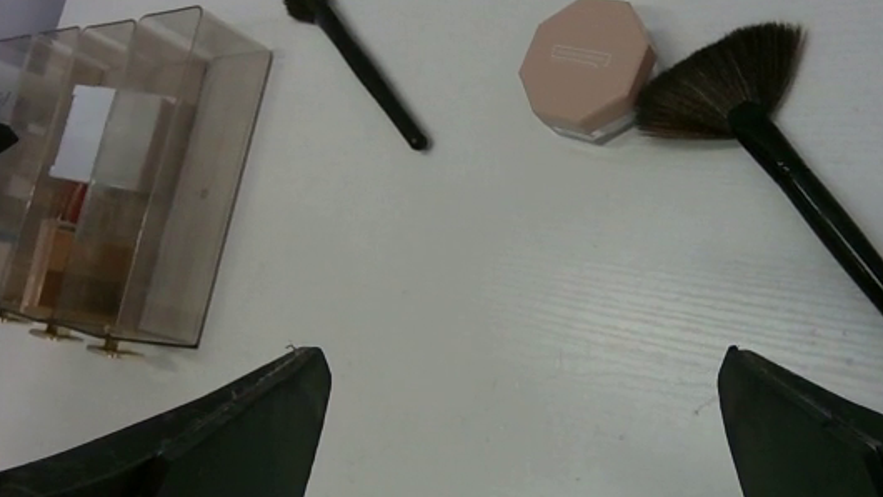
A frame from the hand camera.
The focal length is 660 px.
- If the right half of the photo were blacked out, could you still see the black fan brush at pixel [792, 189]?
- No
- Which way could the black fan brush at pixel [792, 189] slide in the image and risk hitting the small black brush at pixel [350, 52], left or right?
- Left
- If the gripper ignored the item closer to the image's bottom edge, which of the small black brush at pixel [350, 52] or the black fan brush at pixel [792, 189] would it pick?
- The small black brush
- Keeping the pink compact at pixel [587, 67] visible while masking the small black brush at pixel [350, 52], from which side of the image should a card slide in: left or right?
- Left
